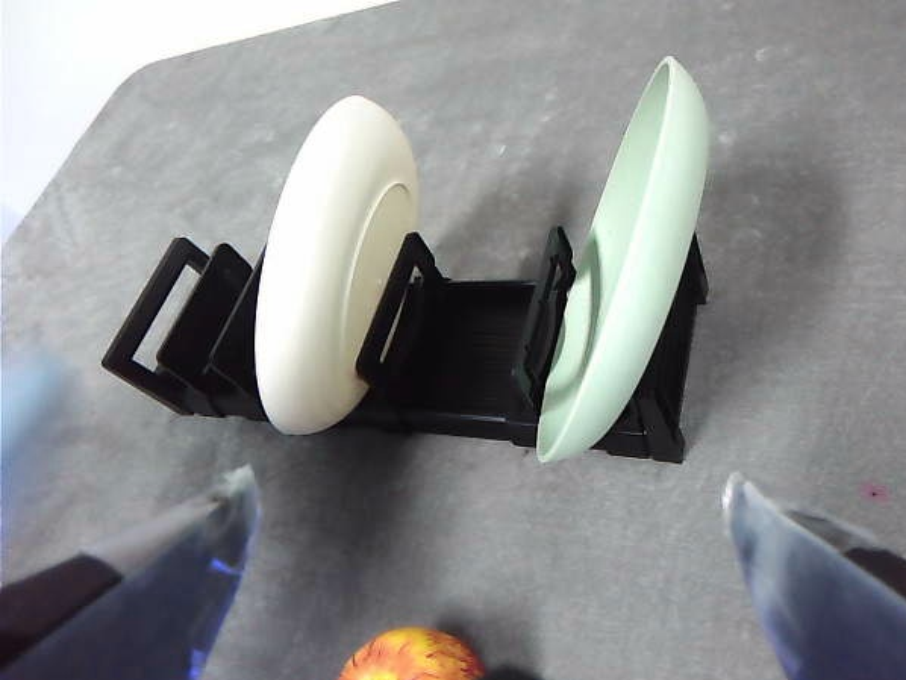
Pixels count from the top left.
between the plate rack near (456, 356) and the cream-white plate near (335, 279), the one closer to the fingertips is the cream-white plate.
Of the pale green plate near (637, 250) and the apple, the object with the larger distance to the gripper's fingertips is the apple.
